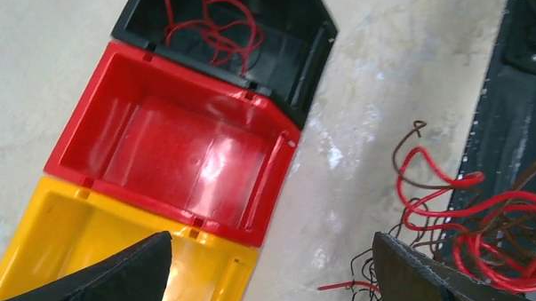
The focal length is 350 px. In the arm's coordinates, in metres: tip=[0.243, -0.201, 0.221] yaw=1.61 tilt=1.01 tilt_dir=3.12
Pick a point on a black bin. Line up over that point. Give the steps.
Black bin: pixel (285, 67)
Where the gripper would land: (260, 242)
Error right in the picture ≈ 0.025 m
Error up in the picture ≈ 0.189 m
Picture right, in the arm's axes = (cos(yaw), sin(yaw)) = (cos(1.61), sin(1.61)) = (-0.039, 0.999)
Picture up, in the arm's axes = (-sin(yaw), cos(yaw)) = (-0.999, -0.039)
Move = error right * picture right + error up * picture up = 0.025 * (-0.039, 0.999) + 0.189 * (-0.999, -0.039) = (-0.190, 0.018) m
Target = tip + move = (0.243, -0.201) + (-0.190, 0.018) = (0.053, -0.183) m
Length of the move = sqrt((-0.190)^2 + 0.018^2) = 0.191 m
Lined up to begin with (within 0.02 m)? 0.191 >= 0.02, so no
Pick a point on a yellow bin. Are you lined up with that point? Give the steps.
Yellow bin: pixel (72, 227)
Where the gripper would land: (260, 242)
Error right in the picture ≈ -0.170 m
Error up in the picture ≈ 0.013 m
Picture right, in the arm's axes = (cos(yaw), sin(yaw)) = (cos(1.61), sin(1.61)) = (-0.039, 0.999)
Picture up, in the arm's axes = (-sin(yaw), cos(yaw)) = (-0.999, -0.039)
Move = error right * picture right + error up * picture up = -0.170 * (-0.039, 0.999) + 0.013 * (-0.999, -0.039) = (-0.006, -0.170) m
Target = tip + move = (0.243, -0.201) + (-0.006, -0.170) = (0.237, -0.371) m
Length of the move = sqrt((-0.006)^2 + (-0.170)^2) = 0.170 m
Lined up (within 0.02 m)? 0.170 >= 0.02, so no
